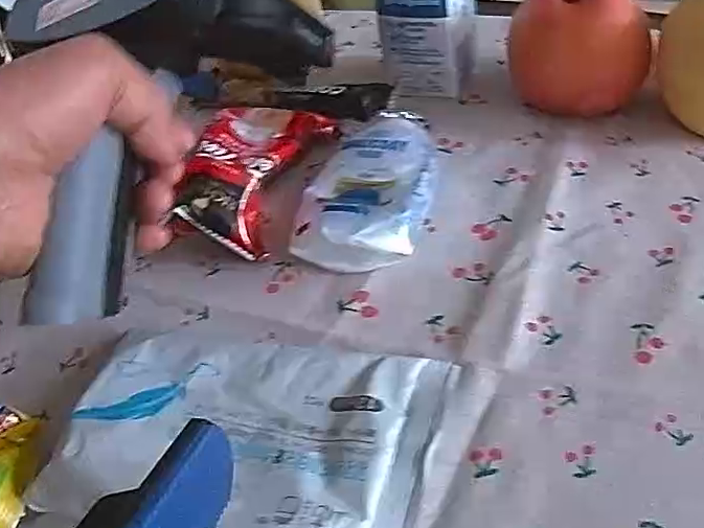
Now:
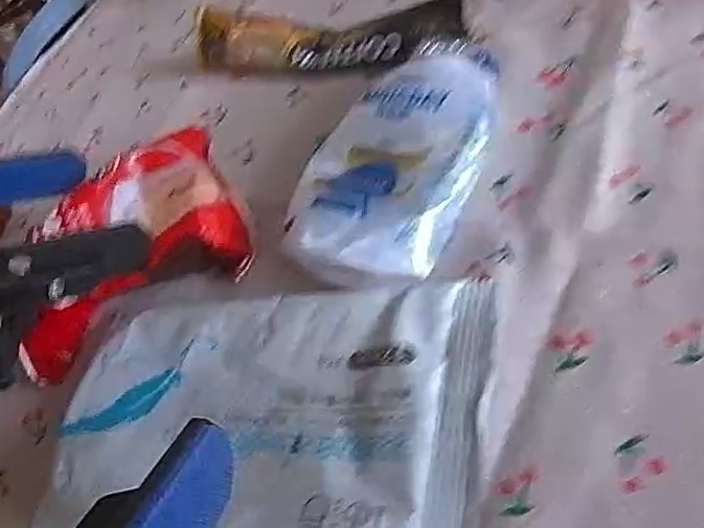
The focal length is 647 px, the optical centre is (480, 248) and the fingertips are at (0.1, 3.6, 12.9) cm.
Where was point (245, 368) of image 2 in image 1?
[242, 394]
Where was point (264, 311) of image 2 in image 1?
[264, 354]
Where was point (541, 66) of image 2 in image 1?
[476, 220]
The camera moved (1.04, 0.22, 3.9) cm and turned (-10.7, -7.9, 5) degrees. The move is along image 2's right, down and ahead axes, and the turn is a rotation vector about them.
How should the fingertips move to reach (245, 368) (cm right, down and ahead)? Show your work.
In image 1: (242, 394)
Lens distortion: too large to triangulate
Depth ≈ 16.4 cm
Right of the camera ≈ -6.4 cm
Down from the camera ≈ 3.2 cm
From the fingertips = (right, down, depth) − fingertips = (-6.4, 3.2, 16.4) − (0.1, 3.6, 12.9) = (-6.5, -0.4, 3.5) cm
Would closing now pinch that exact spot? no
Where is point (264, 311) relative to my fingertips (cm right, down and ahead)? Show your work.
In image 1: (264, 354)
Lens distortion: too large to triangulate
Depth ≈ 17.8 cm
Right of the camera ≈ -6.2 cm
Down from the camera ≈ 1.8 cm
From the fingertips = (right, down, depth) − fingertips = (-6.2, 1.8, 17.8) − (0.1, 3.6, 12.9) = (-6.3, -1.8, 4.9) cm
Would closing now pinch that exact spot? no
